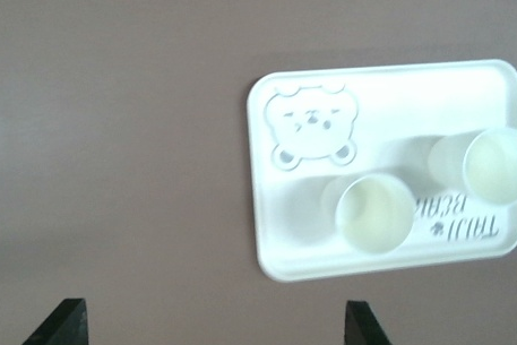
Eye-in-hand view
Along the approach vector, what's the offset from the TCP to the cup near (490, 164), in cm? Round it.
Looks like 30 centimetres.
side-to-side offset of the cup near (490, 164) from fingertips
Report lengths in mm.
Approximately 269 millimetres to the right.
